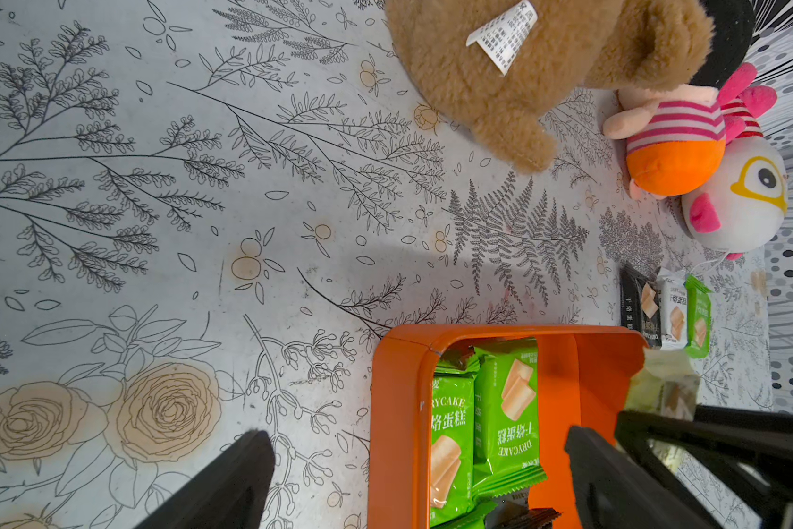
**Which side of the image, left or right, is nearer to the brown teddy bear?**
right

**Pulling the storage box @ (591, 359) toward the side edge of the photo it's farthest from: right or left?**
left

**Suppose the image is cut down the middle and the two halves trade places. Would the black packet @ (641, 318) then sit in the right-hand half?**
no

